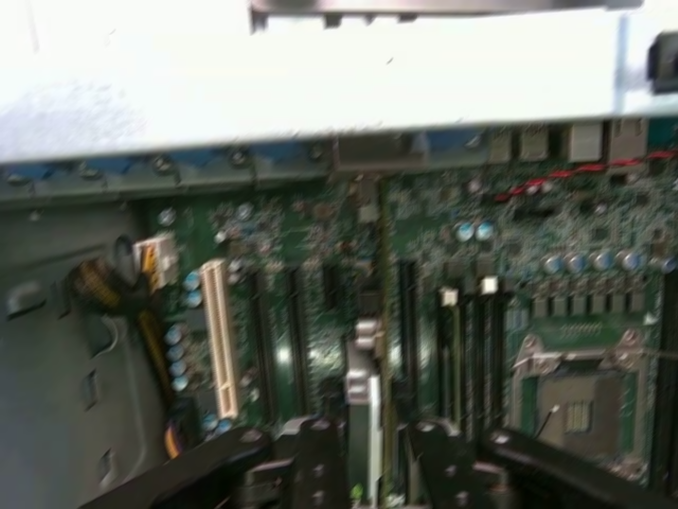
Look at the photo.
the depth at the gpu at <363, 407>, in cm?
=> 13.1 cm.
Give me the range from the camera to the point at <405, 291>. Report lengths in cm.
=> It's roughly 21.9 cm from the lens.
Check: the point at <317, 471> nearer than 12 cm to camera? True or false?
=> True
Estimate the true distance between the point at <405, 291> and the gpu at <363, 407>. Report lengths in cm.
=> I get 9.7 cm.
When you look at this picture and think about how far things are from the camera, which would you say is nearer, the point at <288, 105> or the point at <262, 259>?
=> I'd say the point at <288, 105>.
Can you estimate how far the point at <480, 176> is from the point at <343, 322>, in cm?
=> approx 10.6 cm
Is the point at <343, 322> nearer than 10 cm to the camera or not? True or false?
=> False
